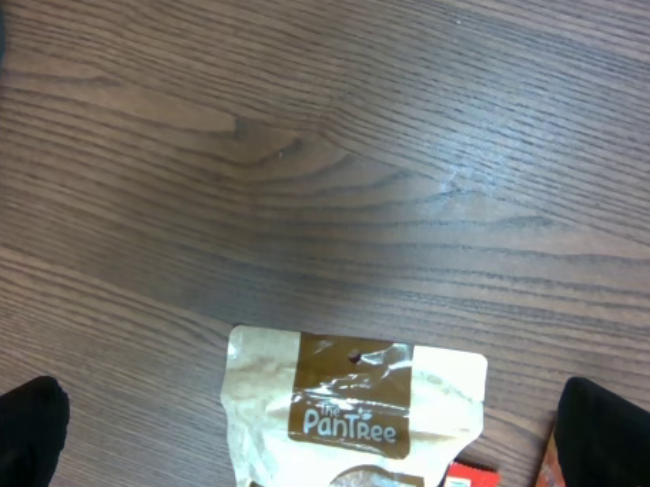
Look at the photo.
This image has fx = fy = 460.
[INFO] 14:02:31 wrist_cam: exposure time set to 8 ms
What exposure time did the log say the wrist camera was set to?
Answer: 8 ms
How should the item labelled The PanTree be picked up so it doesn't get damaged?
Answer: Grip it gently, without squeezing hard
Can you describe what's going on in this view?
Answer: A dark wood-grain surface fills most of the view and is largely empty. A cream and brown pouch labelled The PanTree lies near the bottom, with a bit of something red beside it and an orange-red item partly hidden at the right. Two black gripper fingers reach in from the lower left and right edges.
Find the depth of the spot at (448, 32). (in metres) No need to be exact.
Answer: Roughly 0.25 meters
The brown pouch at (355, 409) — depth? (in metres) No need to be exact.
Answer: Roughly 0.27 meters
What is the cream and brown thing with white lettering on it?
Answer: A The PanTree pouch
